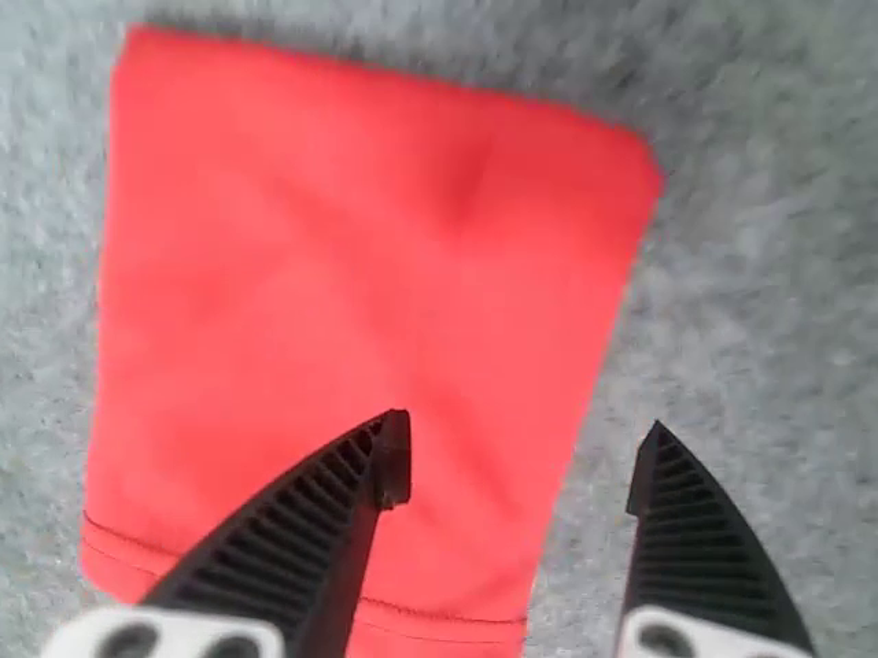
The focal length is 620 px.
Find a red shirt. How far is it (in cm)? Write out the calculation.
Pixel: (343, 274)
Endpoints: (100, 310), (584, 408)
Size in pixels = sqrt((584 - 100)^2 + (408 - 310)^2) = 494 px
Real size ≈ 16.3 cm
Distance from the camera = focal length * real size / size in pixels = 620 * 16.3 / 494 = 20.5 cm
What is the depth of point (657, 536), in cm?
9.4
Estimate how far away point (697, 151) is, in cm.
16.8
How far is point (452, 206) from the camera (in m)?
0.182
